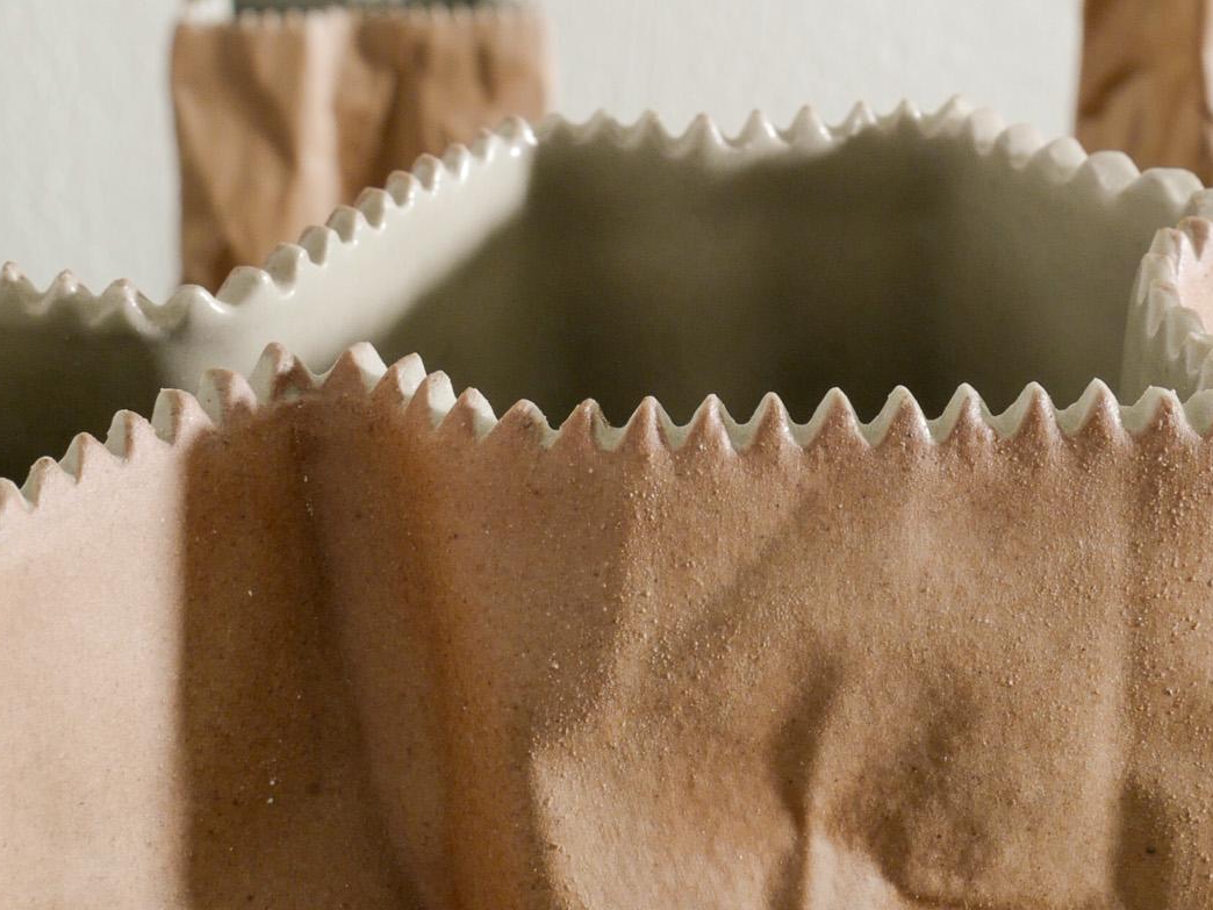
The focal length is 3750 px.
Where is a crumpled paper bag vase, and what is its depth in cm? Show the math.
Pixel: (335, 94)
Endpoints: (178, 160), (540, 8)
Span in the image = √((540 - 178)² + (160 - 8)²) = 393 px
Real span ≈ 8.6 cm
Distance from the camera = focal length × real span / span in the image = 3750 × 8.6 / 393 = 82.1 cm
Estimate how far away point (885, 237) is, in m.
0.631
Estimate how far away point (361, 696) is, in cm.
56.5
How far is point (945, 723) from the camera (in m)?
0.543
